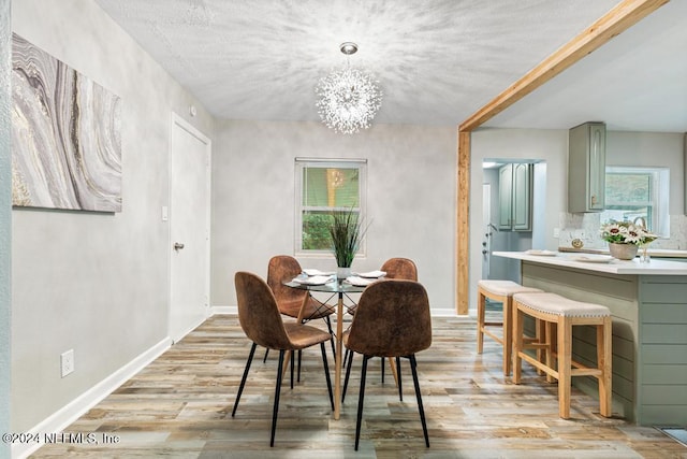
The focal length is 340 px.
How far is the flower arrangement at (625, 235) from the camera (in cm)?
216.4
